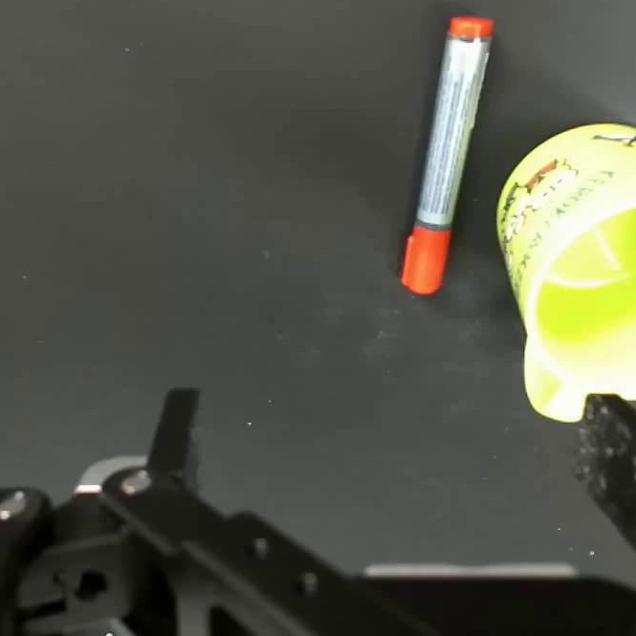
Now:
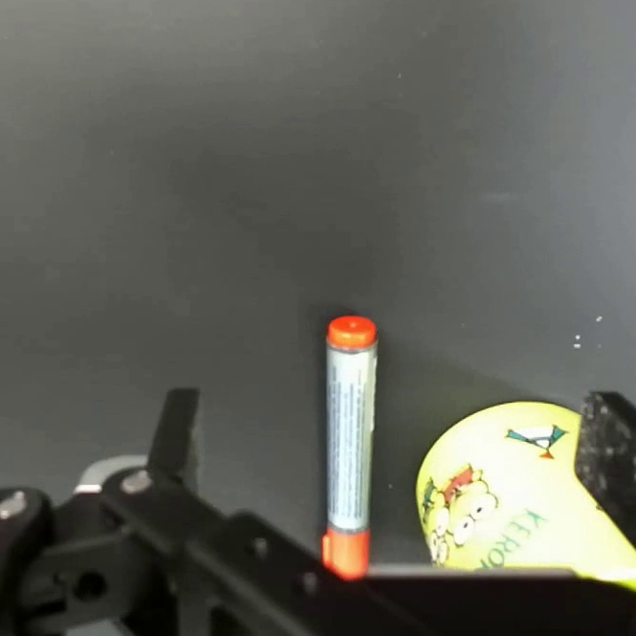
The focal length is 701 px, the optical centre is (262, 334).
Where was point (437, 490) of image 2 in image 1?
[520, 186]
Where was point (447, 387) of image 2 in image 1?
[544, 102]
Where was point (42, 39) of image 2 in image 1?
out of view
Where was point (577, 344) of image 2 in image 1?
out of view
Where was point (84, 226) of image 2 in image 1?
out of view
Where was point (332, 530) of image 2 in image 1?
[418, 227]
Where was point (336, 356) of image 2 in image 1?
[453, 44]
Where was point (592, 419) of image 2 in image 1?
on the gripper
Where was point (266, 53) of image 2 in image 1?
out of view
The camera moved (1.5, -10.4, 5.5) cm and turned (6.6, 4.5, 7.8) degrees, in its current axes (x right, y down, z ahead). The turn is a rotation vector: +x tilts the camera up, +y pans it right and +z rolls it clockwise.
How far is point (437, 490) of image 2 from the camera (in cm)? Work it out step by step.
Same point in image 1: (520, 186)
Lens distortion: small
Corrected for the turn = (520, 186) rotated by (-6.6, -4.5, -7.8) degrees = (439, 243)
Parallax in y = 243 - 490 = -247 px
Pixels from centre = 243 - 334 = -91 px
Depth = (focal length × move down - pixels from centre × move ahead) / parallax = (701 × (-10.4) - (-91) × 5.5) / (-247) = (-7290.4 - (-500.5)) / (-247) = -6789.9 / (-247) = 27.5 cm
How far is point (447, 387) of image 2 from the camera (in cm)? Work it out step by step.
Same point in image 1: (544, 102)
Lens distortion: small
Corrected for the turn = (544, 102) rotated by (-6.6, -4.5, -7.8) degrees = (448, 163)
Parallax in y = 163 - 387 = -224 px
Pixels from centre = 163 - 334 = -171 px
Depth = (focal length × move down - pixels from centre × move ahead) / parallax = (701 × (-10.4) - (-171) × 5.5) / (-224) = (-7290.4 - (-940.5)) / (-224) = -6349.9 / (-224) = 28.3 cm
